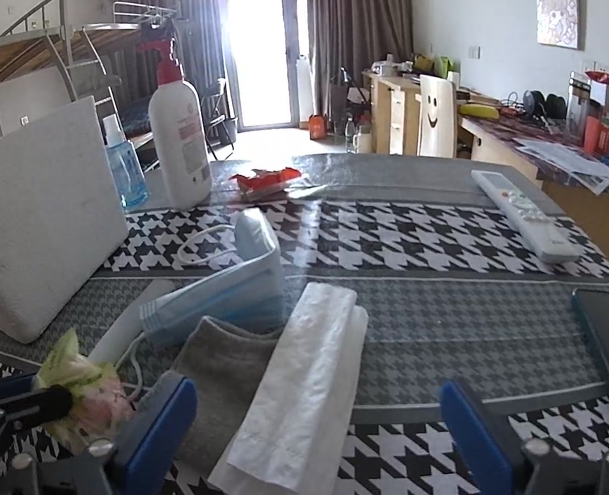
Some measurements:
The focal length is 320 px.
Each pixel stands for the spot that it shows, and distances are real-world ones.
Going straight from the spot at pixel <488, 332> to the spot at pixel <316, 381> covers 12.4 centimeters.
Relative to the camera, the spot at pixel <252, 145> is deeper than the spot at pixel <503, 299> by 308.4 centimeters.
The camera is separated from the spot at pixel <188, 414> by 9.0 centimeters.
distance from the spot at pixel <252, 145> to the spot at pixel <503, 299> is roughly 335.8 centimeters
